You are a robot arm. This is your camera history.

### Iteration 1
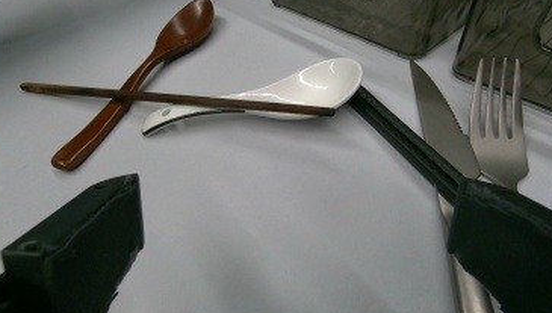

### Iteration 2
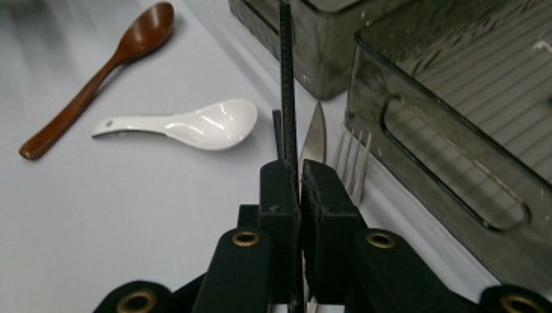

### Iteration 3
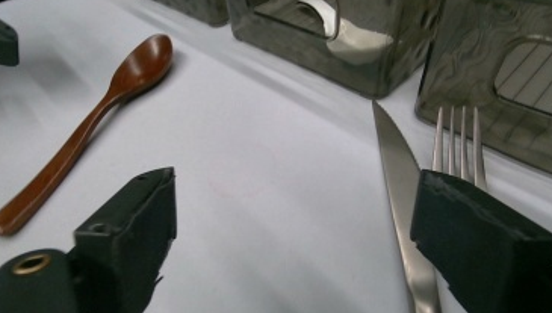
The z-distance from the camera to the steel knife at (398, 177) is 17cm.
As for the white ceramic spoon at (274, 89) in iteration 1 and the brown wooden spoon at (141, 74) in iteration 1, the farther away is the brown wooden spoon.
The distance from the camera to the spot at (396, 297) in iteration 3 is 13cm.
